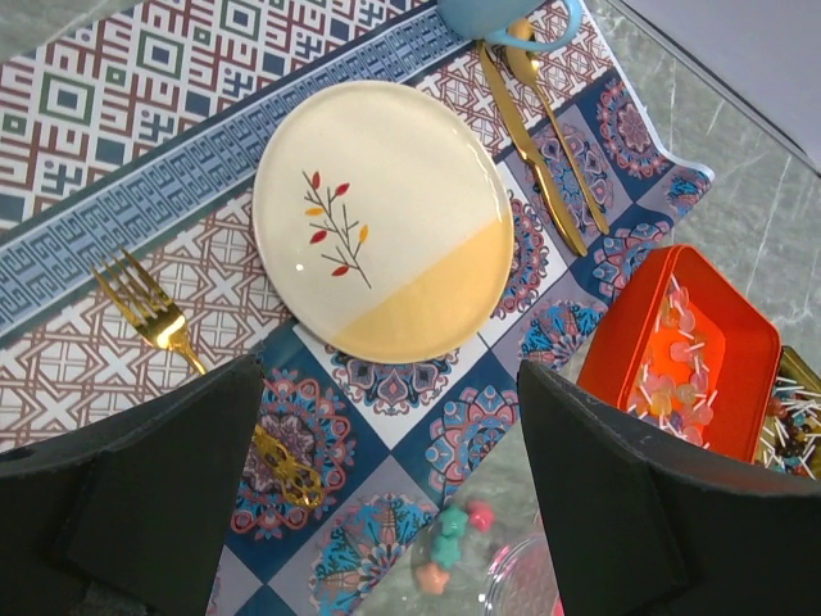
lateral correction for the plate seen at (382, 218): Left
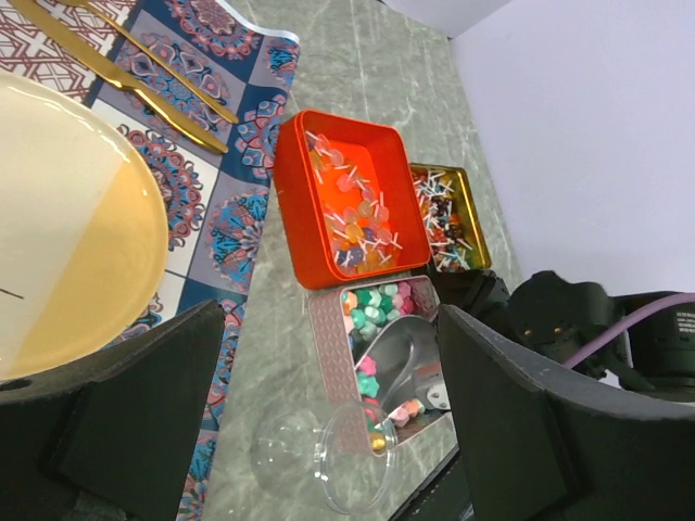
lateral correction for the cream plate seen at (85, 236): Left
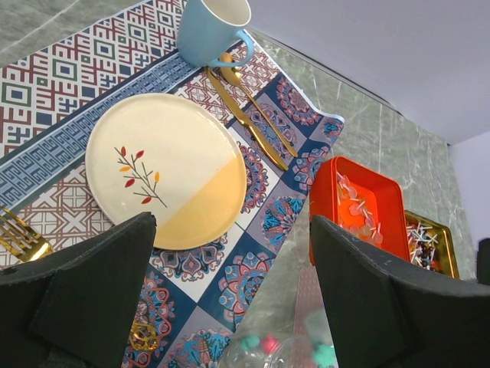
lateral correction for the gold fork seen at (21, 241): Left
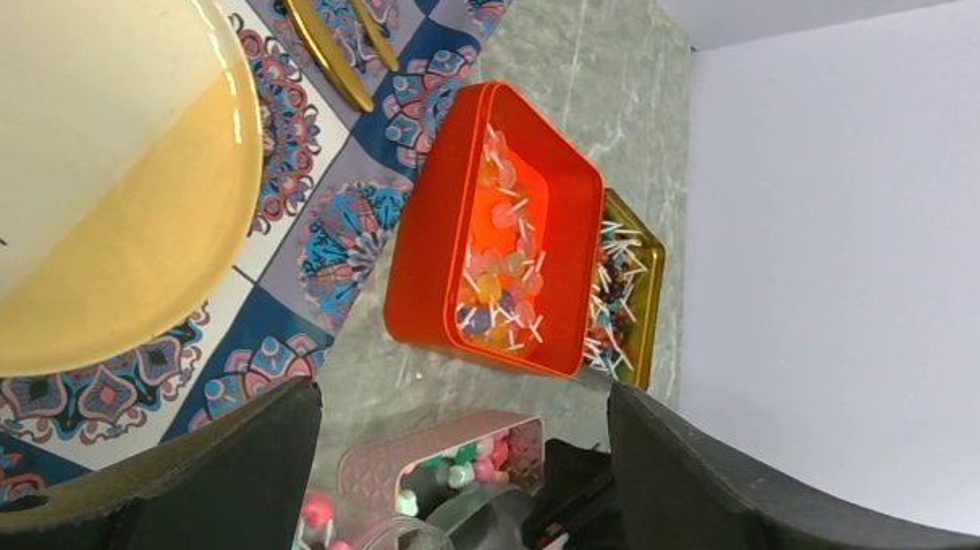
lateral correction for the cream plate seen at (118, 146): Left
